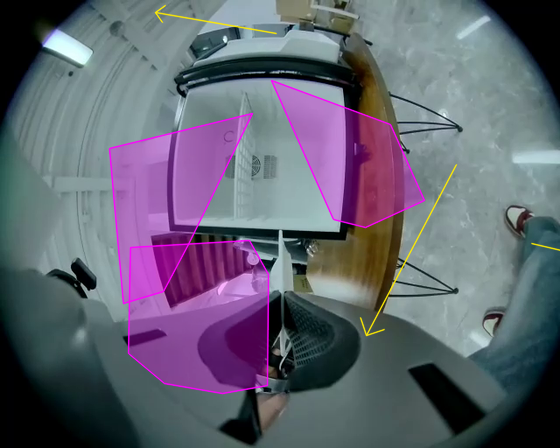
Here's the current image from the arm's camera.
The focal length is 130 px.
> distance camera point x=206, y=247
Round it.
The camera is separated from point x=206, y=247 by 9 feet.
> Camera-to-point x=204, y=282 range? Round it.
The z-distance from the camera to point x=204, y=282 is 9 feet.
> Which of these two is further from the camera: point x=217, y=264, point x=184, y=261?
Looking at point x=217, y=264 and point x=184, y=261, the one further back is point x=217, y=264.
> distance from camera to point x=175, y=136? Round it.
Point x=175, y=136 lies at roughly 1 foot from the camera.
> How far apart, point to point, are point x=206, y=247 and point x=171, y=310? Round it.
The distance from point x=206, y=247 to point x=171, y=310 is 5 feet.
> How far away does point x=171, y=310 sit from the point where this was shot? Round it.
Point x=171, y=310 appears at a camera distance of 7 feet.
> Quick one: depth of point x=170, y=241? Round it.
Point x=170, y=241 has a depth from the camera of 7 feet.
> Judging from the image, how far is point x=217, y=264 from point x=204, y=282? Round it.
Measured point to point, point x=217, y=264 and point x=204, y=282 are 2 feet apart.
